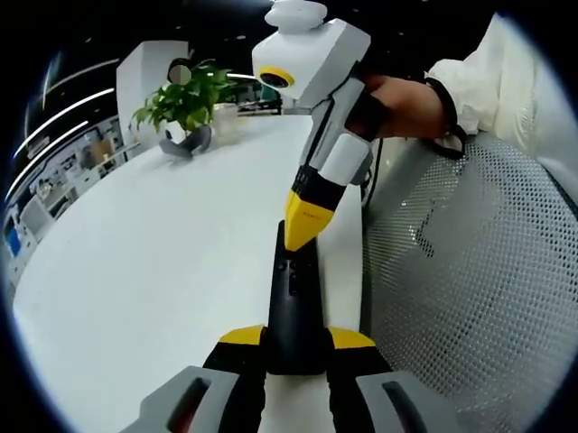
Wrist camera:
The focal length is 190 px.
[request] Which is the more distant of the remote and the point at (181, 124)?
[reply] The point at (181, 124)
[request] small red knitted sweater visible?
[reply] Nope
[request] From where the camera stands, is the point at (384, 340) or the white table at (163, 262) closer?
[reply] The point at (384, 340)
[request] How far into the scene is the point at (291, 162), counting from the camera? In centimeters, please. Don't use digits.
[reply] Thirty-seven centimetres
